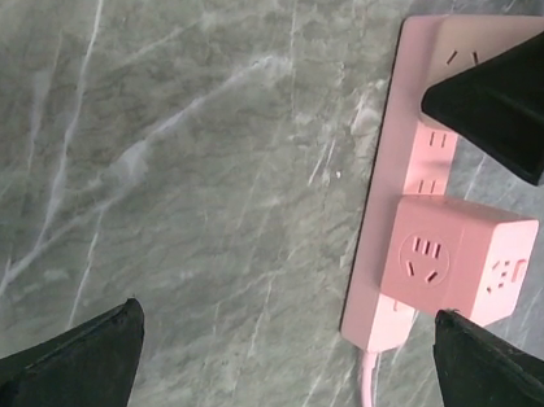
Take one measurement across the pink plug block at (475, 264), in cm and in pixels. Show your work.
Physical span ≈ 7.5 cm
Endpoints: (392, 242), (523, 277)
Span in the image = √((523 - 392)² + (277 - 242)²) = 136 px
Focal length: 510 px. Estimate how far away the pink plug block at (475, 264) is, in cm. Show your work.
Distance = focal length · physical span / span in the image = 510 · 7.5 / 136 = 28.1 cm
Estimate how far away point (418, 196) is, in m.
0.293
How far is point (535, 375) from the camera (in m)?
0.094
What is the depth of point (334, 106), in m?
0.272
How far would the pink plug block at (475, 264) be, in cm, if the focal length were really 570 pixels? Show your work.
Distance = focal length · physical span / span in the image = 570 · 7.5 / 136 = 31.4 cm
